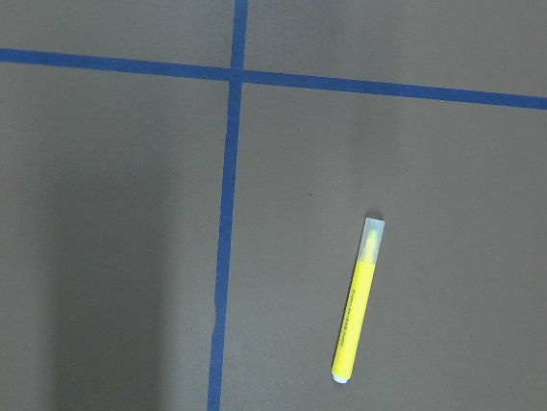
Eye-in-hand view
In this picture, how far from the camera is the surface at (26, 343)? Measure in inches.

13.8 in

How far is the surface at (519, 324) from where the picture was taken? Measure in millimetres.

374 mm

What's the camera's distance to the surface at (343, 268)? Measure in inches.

14.3 in

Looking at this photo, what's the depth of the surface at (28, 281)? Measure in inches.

13.7 in

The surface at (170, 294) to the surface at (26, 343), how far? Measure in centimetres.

11.7 cm

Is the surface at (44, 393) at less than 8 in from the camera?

No

